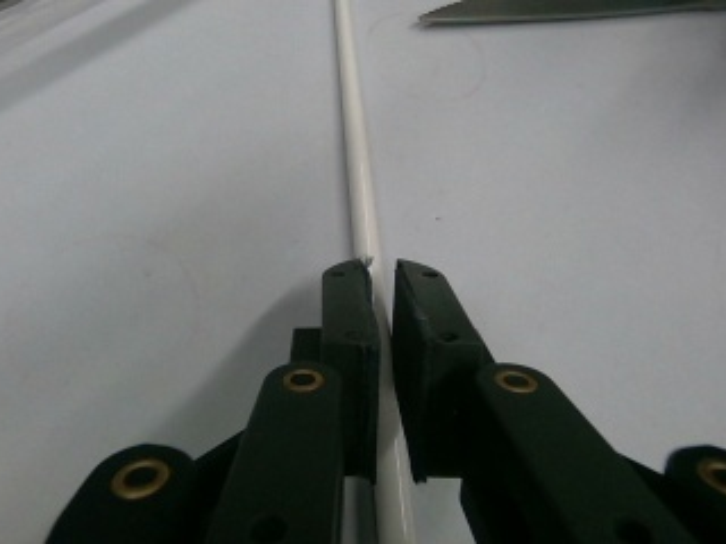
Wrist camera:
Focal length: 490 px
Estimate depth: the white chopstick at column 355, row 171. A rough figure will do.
About 13 centimetres
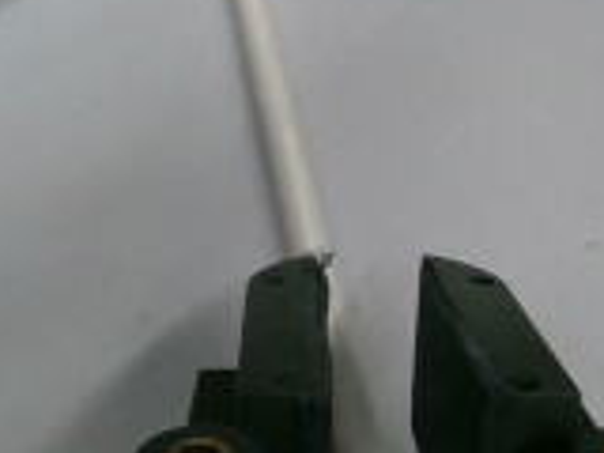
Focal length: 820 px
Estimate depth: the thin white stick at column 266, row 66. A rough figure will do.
About 15 centimetres
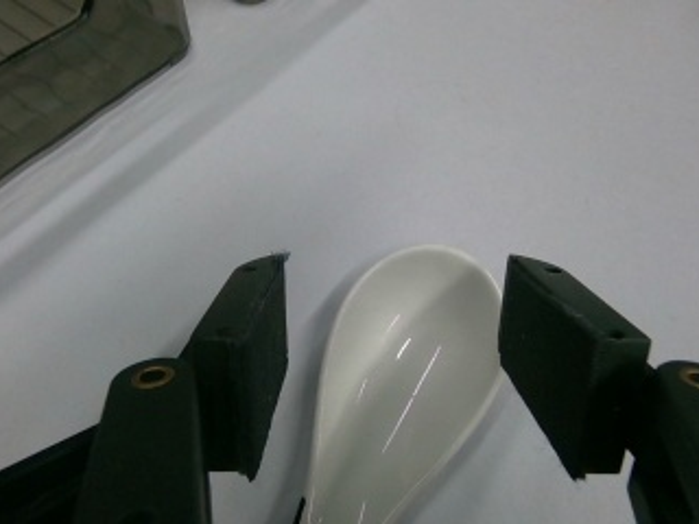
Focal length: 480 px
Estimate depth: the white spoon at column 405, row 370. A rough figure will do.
About 12 centimetres
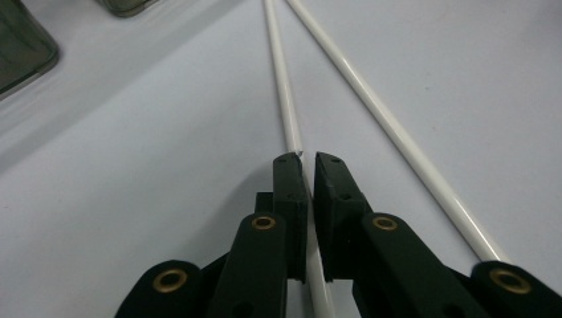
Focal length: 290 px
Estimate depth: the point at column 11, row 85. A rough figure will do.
About 12 centimetres
